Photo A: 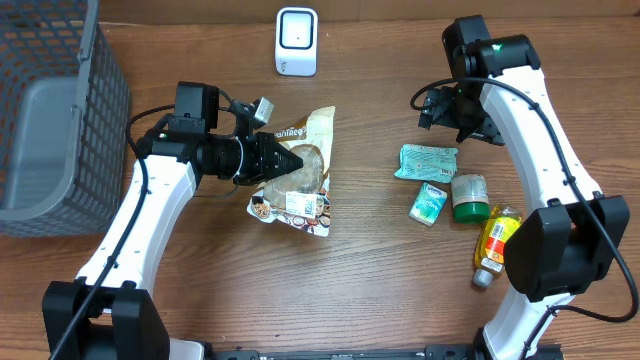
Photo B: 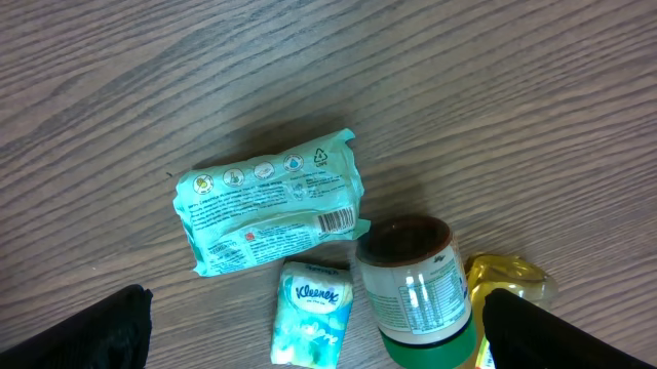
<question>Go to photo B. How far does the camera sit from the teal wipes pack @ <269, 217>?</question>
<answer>Measured from the camera, the teal wipes pack @ <269, 217> is 21.9 centimeters away.</answer>
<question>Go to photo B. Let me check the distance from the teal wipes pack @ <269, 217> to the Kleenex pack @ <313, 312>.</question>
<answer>The real-world distance between the teal wipes pack @ <269, 217> and the Kleenex pack @ <313, 312> is approximately 7.6 centimeters.</answer>
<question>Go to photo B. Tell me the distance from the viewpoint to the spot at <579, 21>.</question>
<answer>The spot at <579, 21> sits 22.7 centimeters from the camera.</answer>
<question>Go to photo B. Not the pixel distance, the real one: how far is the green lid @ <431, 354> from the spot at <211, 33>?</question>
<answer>Taking depth into account, the green lid @ <431, 354> and the spot at <211, 33> are 24.5 centimeters apart.</answer>
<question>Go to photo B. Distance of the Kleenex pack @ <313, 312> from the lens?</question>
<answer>Relative to the camera, the Kleenex pack @ <313, 312> sits at a depth of 23.4 centimeters.</answer>
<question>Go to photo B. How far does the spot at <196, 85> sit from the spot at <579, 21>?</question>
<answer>Going straight from the spot at <579, 21> to the spot at <196, 85> covers 26.4 centimeters.</answer>
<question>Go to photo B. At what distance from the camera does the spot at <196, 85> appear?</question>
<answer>The depth at the spot at <196, 85> is 21.7 centimeters.</answer>
